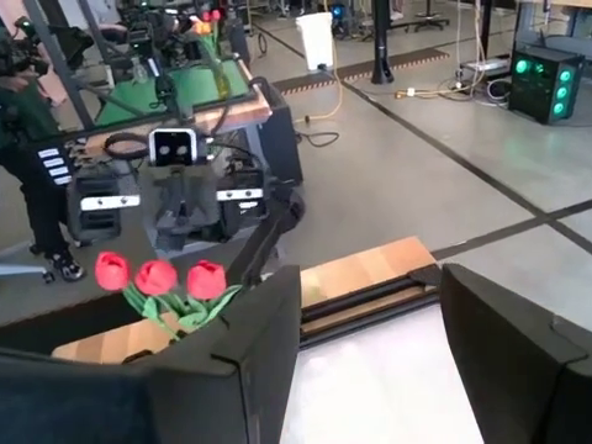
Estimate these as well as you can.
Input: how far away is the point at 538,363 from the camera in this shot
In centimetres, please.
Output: Maybe 6.2 cm.
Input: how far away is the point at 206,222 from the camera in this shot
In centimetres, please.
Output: Maybe 40.2 cm.
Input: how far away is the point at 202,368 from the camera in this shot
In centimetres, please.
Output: Maybe 5.9 cm.
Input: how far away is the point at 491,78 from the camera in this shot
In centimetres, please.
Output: Maybe 345.9 cm.
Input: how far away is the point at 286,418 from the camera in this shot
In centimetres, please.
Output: Maybe 58.2 cm.
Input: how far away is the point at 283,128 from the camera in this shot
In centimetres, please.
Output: Maybe 256.0 cm.
